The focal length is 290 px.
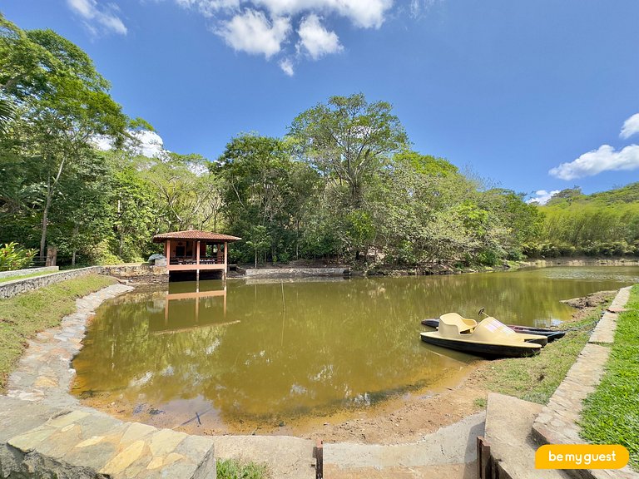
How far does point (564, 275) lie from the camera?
18875mm

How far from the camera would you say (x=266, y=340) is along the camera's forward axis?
6609mm

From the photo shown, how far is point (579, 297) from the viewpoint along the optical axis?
10.8 m

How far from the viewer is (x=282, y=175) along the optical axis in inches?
894

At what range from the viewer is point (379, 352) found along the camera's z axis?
5.89 m

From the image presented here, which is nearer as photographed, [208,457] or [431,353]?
[208,457]

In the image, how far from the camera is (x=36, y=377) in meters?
4.26

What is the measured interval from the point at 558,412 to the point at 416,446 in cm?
130

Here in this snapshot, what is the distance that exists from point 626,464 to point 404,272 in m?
19.9

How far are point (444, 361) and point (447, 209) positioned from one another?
65.1 feet

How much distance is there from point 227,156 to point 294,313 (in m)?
17.4

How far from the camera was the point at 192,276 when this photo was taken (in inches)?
717

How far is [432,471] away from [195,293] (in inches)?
491

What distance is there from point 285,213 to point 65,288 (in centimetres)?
1609

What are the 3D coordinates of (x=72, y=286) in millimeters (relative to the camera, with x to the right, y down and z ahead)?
(-8643, 1647, 10000)

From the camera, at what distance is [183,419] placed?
11.9ft

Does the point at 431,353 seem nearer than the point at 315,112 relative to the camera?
Yes

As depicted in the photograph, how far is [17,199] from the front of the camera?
12.8m

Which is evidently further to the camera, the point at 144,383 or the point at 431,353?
the point at 431,353

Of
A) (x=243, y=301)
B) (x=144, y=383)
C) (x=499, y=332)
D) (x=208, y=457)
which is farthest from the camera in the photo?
(x=243, y=301)

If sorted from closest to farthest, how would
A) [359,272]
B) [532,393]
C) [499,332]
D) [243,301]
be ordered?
[532,393] → [499,332] → [243,301] → [359,272]

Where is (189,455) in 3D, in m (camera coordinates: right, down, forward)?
(-0.78, 1.29, 1.70)

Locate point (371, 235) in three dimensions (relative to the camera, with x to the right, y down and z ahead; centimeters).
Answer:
(368, -27, 2022)
